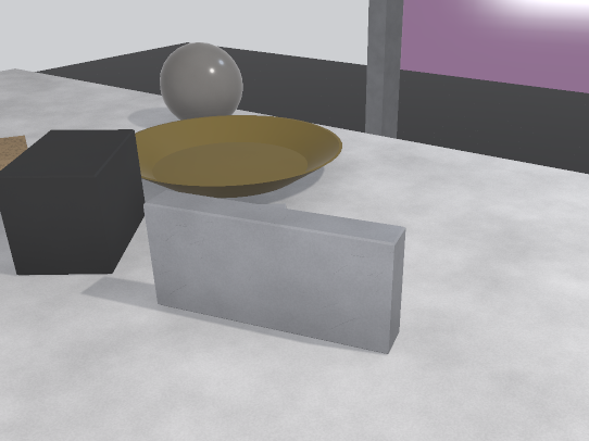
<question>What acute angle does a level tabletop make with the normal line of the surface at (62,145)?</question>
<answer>About 90°.</answer>
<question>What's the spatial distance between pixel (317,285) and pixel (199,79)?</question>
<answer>About 31.3 cm.</answer>
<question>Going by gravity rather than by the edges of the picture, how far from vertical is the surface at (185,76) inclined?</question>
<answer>About 24°.</answer>
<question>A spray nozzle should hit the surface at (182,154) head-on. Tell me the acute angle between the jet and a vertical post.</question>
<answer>About 2°.</answer>
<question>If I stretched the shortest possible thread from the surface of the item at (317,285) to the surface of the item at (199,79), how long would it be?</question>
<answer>About 25.2 cm.</answer>
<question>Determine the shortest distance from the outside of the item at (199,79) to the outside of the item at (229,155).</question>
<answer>About 1.3 cm.</answer>
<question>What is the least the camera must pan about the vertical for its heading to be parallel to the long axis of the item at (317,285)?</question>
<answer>About 66°.</answer>
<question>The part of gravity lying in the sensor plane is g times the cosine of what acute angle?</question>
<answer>About 24°.</answer>
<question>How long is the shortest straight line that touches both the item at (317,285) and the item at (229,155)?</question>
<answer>About 8.6 cm.</answer>
